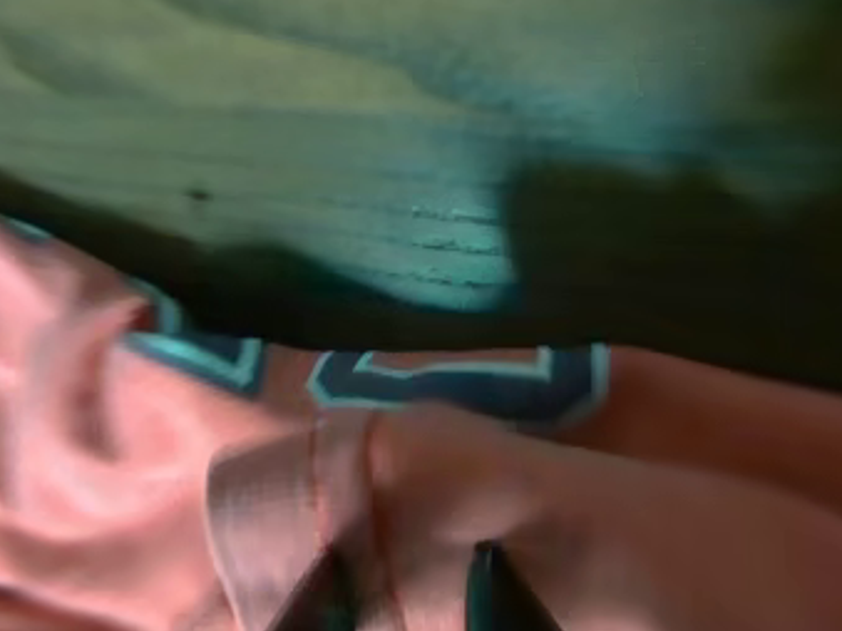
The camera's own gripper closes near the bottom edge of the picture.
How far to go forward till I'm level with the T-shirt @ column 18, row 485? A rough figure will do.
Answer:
0.06 meters
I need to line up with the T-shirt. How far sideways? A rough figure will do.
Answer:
left: 0.08 meters
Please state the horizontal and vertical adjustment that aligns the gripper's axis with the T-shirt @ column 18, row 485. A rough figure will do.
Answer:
left: 0.08 meters / down: 0.03 meters
